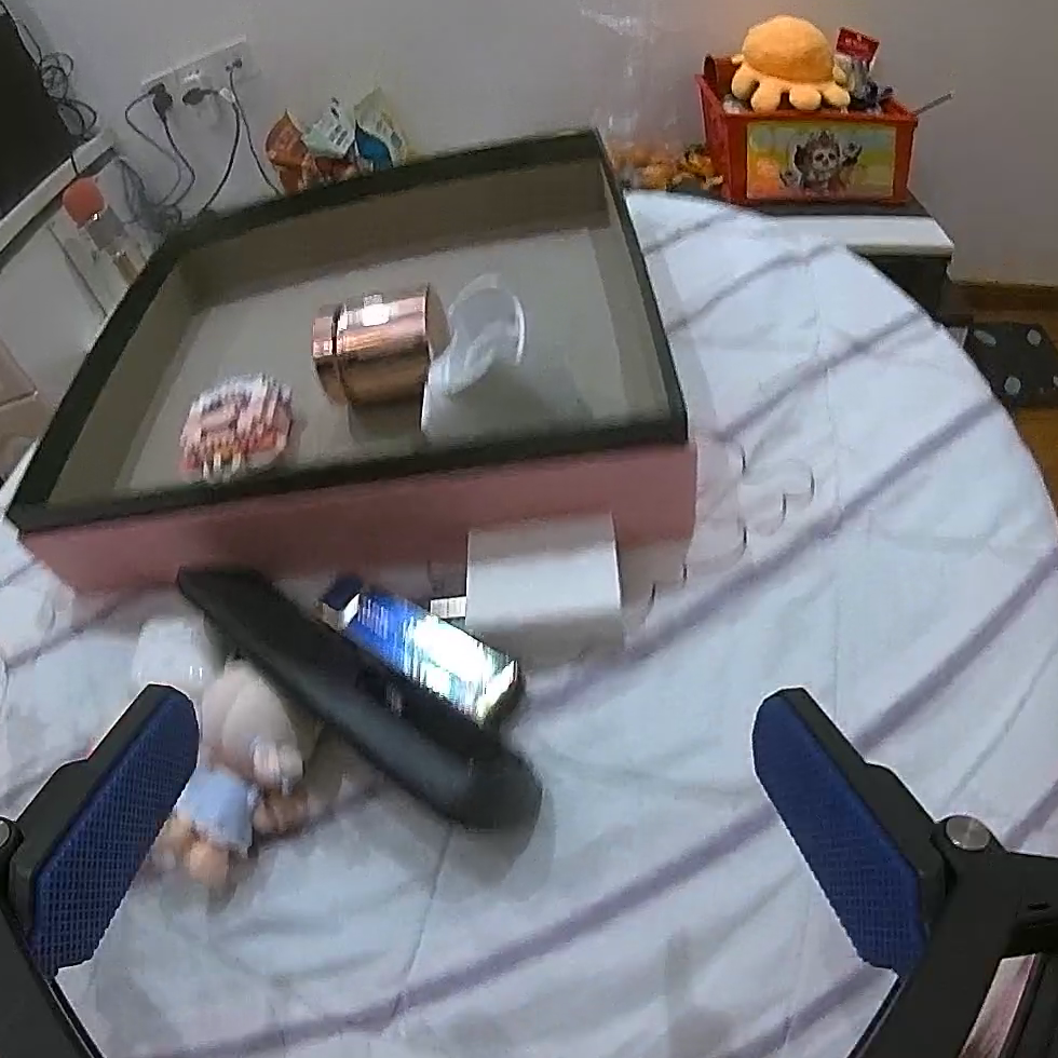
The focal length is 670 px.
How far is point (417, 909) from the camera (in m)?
0.168
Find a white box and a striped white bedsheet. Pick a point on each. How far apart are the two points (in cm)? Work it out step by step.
White box: at (544, 582), depth ~ 20.7 cm
Striped white bedsheet: at (809, 543), depth ~ 20.9 cm
Difference across the image ~ 9.4 cm
Depth difference = 20.9 - 20.7 = 0.2 cm
Total distance = sqrt(difference across the image**2 + depth difference**2) = sqrt(9.4**2 + 0.2**2) = 9.4 cm
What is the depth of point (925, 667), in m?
0.170
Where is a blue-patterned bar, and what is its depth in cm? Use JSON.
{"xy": [442, 647], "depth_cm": 21.1}
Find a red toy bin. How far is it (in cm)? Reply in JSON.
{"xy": [819, 149], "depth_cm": 79.7}
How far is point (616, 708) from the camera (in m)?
0.194
